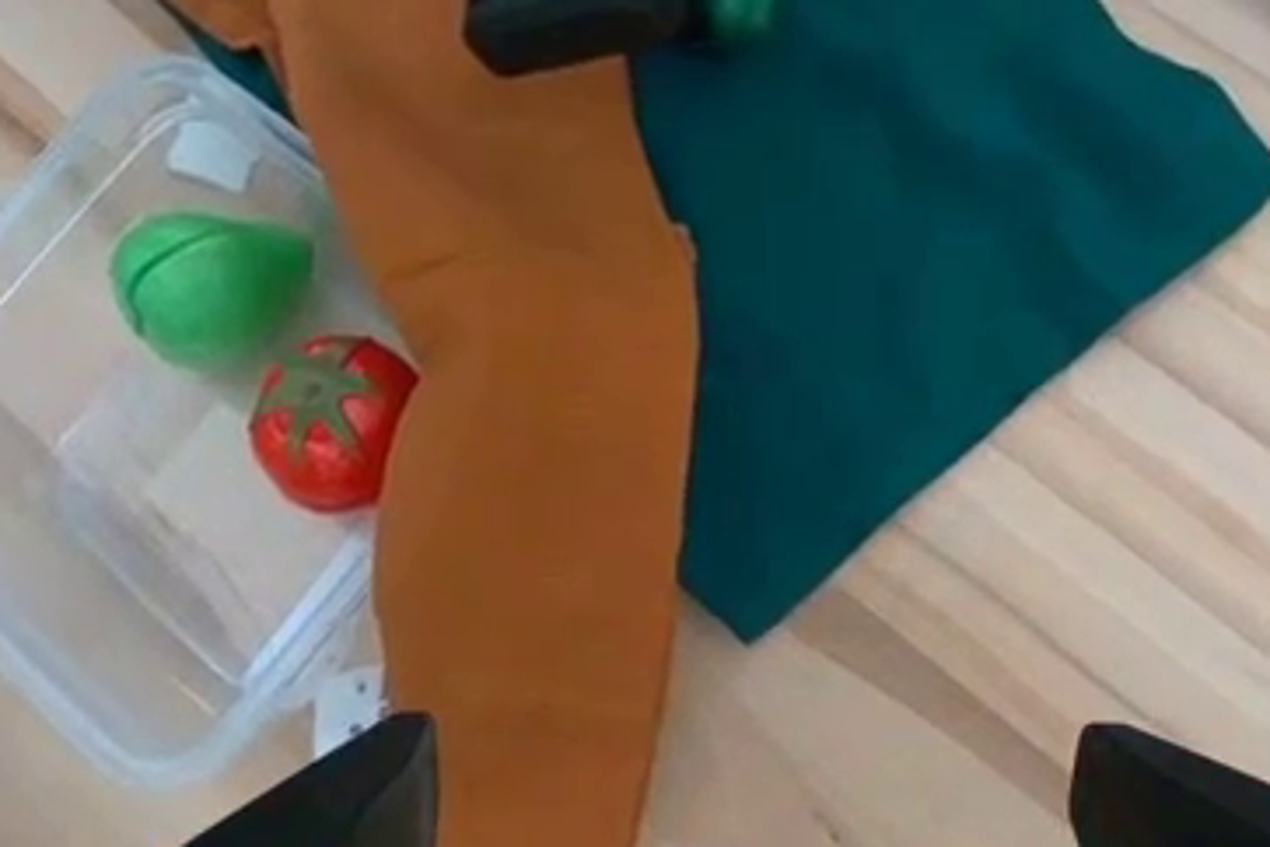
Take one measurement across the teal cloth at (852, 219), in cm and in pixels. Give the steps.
Real size ≈ 15.9 cm
Edge pixels: (711, 54), (1014, 408)
Apparent size = √((1014 − 711)² + (408 − 54)²) = 466 px
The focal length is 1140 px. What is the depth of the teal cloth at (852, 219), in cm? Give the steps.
Distance = focal length × real size / apparent size = 1140 × 15.9 / 466 = 38.9 cm
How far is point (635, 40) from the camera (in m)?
0.28
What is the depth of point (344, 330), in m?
0.39
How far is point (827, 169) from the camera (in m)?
0.37
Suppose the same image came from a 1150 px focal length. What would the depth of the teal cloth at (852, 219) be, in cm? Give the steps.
Distance = focal length × real size / apparent size = 1150 × 15.9 / 466 = 39.2 cm
